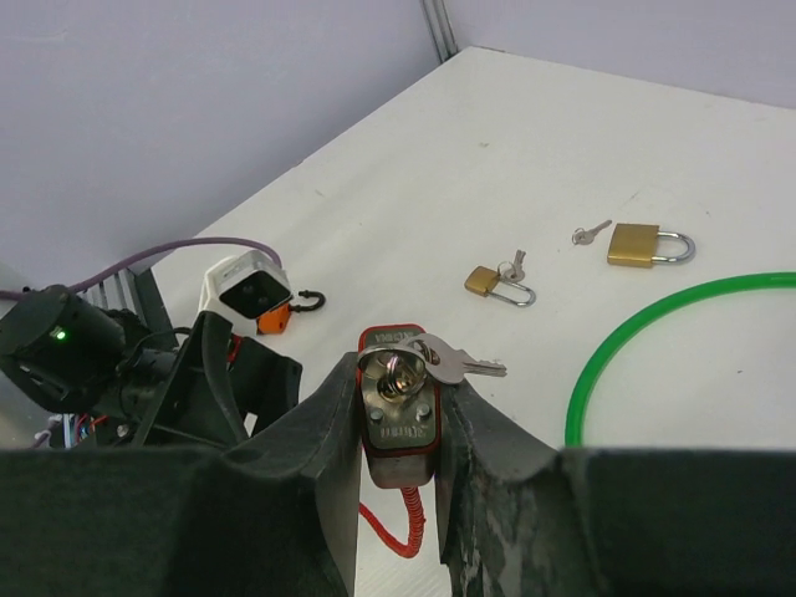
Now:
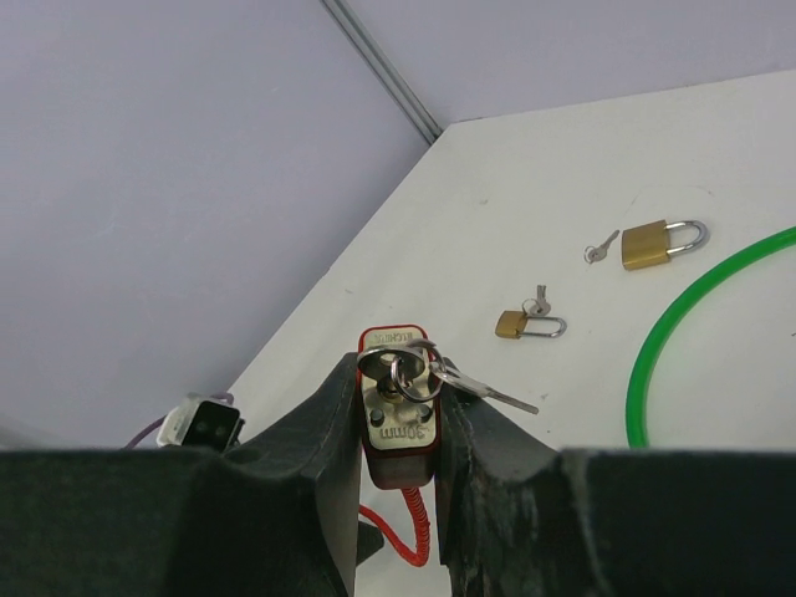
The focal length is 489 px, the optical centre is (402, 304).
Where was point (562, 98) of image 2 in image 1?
[594, 62]
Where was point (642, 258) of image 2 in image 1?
[627, 256]
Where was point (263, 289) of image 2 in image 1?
[225, 162]
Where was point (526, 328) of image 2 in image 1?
[496, 289]
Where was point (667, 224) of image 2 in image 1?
[659, 231]
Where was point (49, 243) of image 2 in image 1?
out of view
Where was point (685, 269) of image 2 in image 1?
[663, 280]
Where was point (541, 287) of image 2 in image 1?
[521, 253]
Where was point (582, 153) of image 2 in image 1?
[597, 128]
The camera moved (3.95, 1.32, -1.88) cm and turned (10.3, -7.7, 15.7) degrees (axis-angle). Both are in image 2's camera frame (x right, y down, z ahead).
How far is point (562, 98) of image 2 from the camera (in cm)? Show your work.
Same point in image 1: (594, 62)
Lens distortion: small
With the camera's turn undone = (594, 62) rotated by (-10.3, 7.7, -15.7) degrees = (594, 104)
Shift in x = 594 − 562 = 32 px
Pixels from centre = 594 − 402 = 192 px
Depth = (focal length × move right − pixels from centre × move ahead) / shift = (489 × 3.95 − 192 × (-1.88)) / 32 = (1931.55 − (-360.96)) / 32 = 2292.51 / 32 = 71.6 cm
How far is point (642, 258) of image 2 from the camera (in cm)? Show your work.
Same point in image 1: (627, 256)
Lens distortion: small
With the camera's turn undone = (627, 256) rotated by (-10.3, 7.7, -15.7) degrees = (697, 271)
Shift in x = 697 − 642 = 55 px
Pixels from centre = 697 − 402 = 295 px
Depth = (focal length × move right − pixels from centre × move ahead) / shift = (489 × 3.95 − 295 × (-1.88)) / 55 = (1931.55 − (-554.6)) / 55 = 2486.15 / 55 = 45.2 cm
